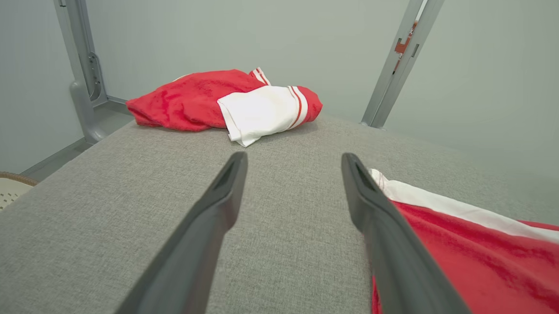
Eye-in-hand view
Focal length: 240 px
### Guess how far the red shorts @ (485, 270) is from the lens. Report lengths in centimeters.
20.7

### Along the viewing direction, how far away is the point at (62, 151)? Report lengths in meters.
0.644

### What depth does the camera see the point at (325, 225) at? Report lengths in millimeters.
234

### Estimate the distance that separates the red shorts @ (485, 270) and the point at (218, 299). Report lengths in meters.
0.235

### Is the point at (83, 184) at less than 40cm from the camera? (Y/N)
Y

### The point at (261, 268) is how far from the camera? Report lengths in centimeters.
19.5

